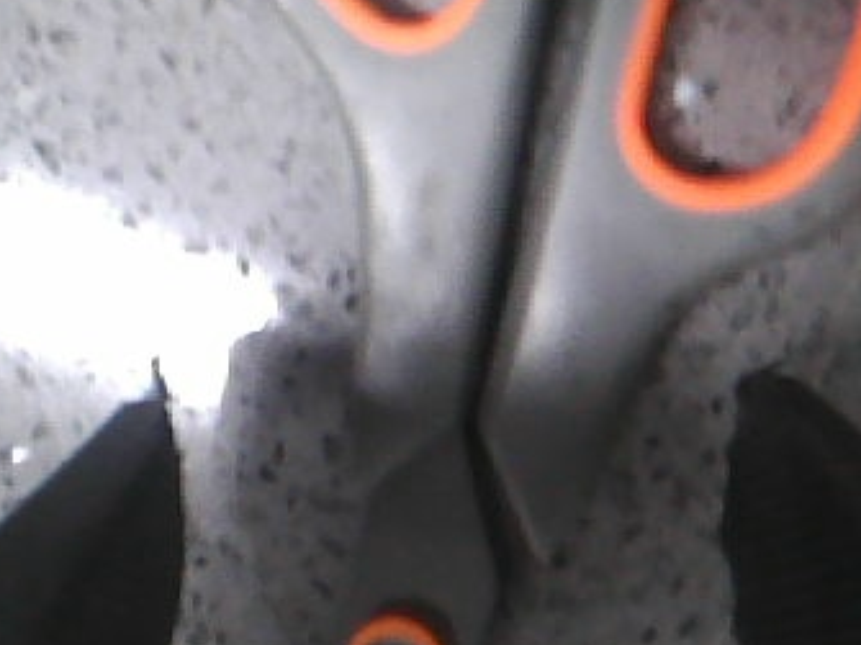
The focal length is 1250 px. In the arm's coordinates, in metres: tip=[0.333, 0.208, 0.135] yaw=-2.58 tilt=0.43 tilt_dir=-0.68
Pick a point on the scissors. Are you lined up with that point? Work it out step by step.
Scissors: pixel (517, 319)
Spot straight below the gripper: (485, 455)
Gap right in the picture ≈ 0.004 m
Gap up in the picture ≈ 0.013 m
Picture right, in the arm's axes = (cos(yaw), sin(yaw)) = (cos(-2.58), sin(-2.58)) = (-0.846, -0.533)
Picture up, in the arm's axes = (-sin(yaw), cos(yaw)) = (0.533, -0.846)
Move = gap right * picture right + gap up * picture up = 0.004 * (-0.846, -0.533) + 0.013 * (0.533, -0.846) = (0.004, -0.013) m
Target = tip + move = (0.333, 0.208) + (0.004, -0.013) = (0.337, 0.195) m
Length of the move = sqrt(0.004^2 + (-0.013)^2) = 0.014 m
Lined up (within 0.02 m)? 0.014 < 0.02, so yes
